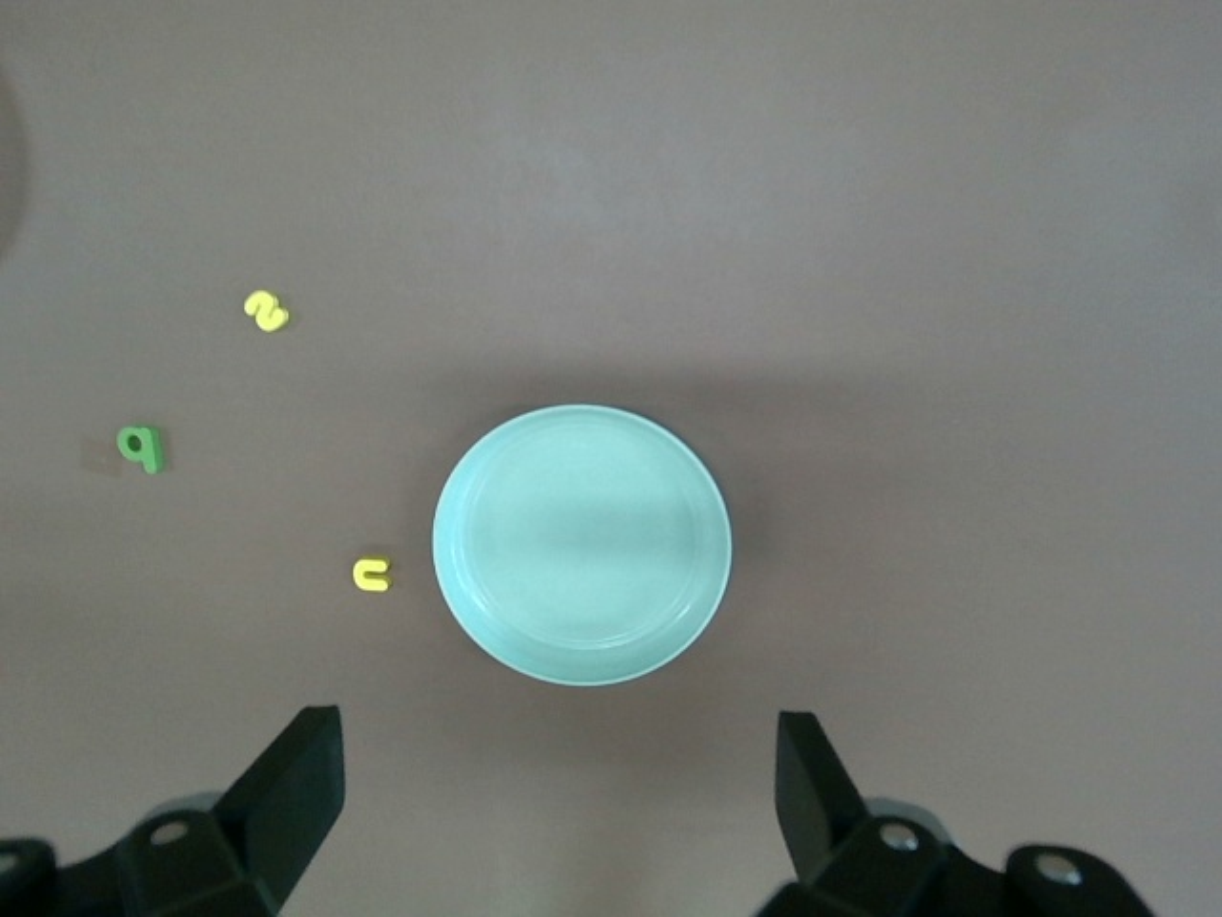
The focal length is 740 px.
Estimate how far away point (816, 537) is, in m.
0.507
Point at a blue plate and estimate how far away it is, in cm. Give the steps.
Location: (583, 524)
Edges: (434, 545), (730, 545)
Span in pixels = 730 − 434 = 296 px
Real span ≈ 19.7 cm
Distance = focal length × real span ÷ span in pixels = 740 × 19.7 ÷ 296 = 49.2 cm
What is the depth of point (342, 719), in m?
0.555
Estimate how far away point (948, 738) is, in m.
0.541
